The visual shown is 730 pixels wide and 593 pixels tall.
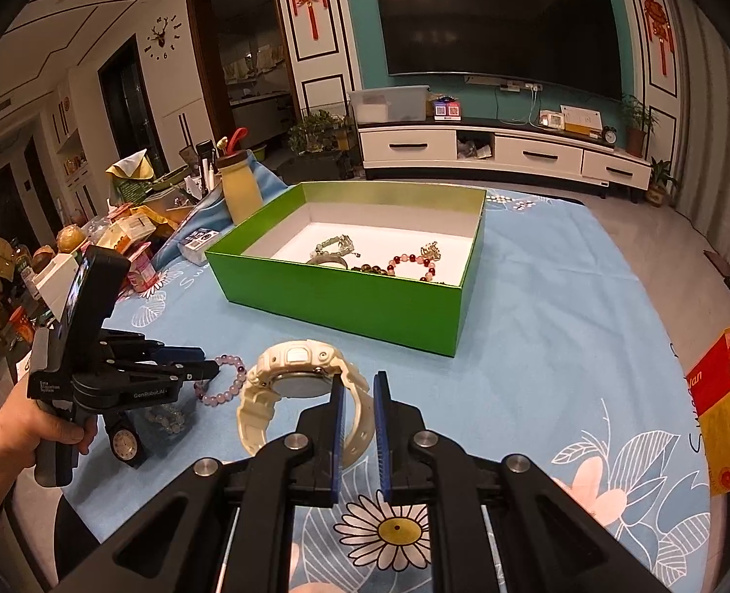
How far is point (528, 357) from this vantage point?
22.6cm

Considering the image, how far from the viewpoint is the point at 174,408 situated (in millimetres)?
225

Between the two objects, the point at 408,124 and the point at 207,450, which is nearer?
the point at 207,450

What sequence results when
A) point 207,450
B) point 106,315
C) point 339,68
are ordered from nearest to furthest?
point 106,315, point 207,450, point 339,68

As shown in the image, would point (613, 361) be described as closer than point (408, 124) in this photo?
Yes

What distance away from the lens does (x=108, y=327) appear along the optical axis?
0.341 metres

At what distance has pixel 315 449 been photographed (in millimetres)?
73

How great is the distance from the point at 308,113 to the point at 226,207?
185.2 cm

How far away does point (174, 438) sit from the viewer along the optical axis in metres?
0.202

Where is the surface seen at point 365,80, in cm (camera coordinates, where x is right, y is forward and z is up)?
(0.6, 170.4, 150.0)

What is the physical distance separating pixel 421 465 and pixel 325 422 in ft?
0.101

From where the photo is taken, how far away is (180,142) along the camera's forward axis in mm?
2289

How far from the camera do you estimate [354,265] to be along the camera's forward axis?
1.188 feet

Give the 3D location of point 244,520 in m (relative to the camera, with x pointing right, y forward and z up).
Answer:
(-0.024, 0.043, -0.044)

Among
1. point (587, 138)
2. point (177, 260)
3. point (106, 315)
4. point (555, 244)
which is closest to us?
point (106, 315)

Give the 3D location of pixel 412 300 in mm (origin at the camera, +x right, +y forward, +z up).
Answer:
(34, 218, -3)

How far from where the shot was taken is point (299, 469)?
6.6 centimetres

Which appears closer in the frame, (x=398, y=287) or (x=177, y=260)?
(x=398, y=287)

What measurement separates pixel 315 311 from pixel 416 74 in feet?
6.553

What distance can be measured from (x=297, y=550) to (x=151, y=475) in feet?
0.471

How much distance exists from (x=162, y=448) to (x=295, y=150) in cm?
210.3

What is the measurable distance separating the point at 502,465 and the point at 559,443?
15.8cm

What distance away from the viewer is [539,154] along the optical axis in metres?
1.455
